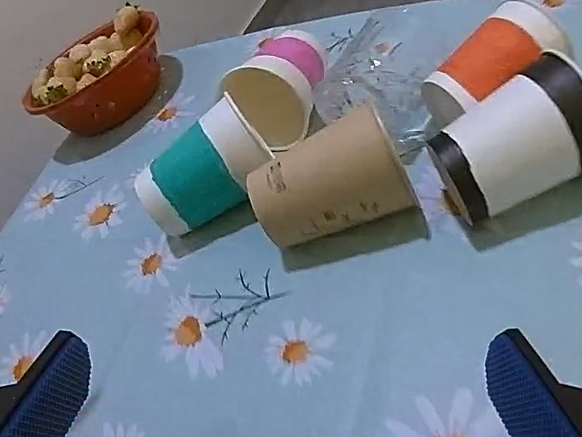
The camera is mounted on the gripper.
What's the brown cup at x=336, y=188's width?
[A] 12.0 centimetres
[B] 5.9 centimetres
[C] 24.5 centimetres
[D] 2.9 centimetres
B

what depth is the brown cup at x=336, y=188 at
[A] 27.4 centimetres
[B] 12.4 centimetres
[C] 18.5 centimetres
A

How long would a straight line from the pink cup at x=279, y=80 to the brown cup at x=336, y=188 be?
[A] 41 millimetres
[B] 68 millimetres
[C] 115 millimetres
C

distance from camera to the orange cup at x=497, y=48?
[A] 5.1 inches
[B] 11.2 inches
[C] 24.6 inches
B

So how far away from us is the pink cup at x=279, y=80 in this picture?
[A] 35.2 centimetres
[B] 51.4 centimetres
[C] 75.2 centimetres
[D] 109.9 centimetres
A

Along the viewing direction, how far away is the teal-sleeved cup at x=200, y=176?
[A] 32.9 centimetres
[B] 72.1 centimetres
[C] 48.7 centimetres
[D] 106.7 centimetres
A

